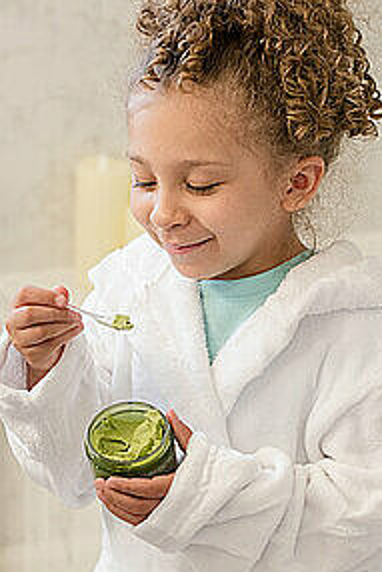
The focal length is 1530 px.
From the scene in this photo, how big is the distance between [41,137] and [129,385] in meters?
0.89

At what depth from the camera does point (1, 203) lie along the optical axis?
2.21m

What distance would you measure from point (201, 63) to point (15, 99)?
1021 mm

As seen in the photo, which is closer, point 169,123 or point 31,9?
point 169,123

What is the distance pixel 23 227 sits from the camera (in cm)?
223

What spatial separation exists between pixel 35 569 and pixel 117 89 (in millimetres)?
684

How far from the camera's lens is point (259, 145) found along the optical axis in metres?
1.22

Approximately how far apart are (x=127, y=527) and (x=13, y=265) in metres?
0.96

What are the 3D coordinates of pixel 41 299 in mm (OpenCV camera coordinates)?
(-119, 10, 1219)

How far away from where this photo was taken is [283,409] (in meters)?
1.27

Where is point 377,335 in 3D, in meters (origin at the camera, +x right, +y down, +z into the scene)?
(0.15, 0.04, 1.27)

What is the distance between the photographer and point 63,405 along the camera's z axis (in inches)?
51.3

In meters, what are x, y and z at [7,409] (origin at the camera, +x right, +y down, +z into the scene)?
(-0.16, 0.10, 1.29)

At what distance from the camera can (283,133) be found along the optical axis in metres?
1.22

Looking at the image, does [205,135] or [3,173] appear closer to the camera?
[205,135]

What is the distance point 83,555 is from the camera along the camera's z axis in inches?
72.3

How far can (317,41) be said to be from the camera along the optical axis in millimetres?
1200

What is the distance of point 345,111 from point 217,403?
262 millimetres

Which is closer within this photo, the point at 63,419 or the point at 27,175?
the point at 63,419

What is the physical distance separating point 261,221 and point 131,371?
21cm

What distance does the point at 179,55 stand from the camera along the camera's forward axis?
1203mm
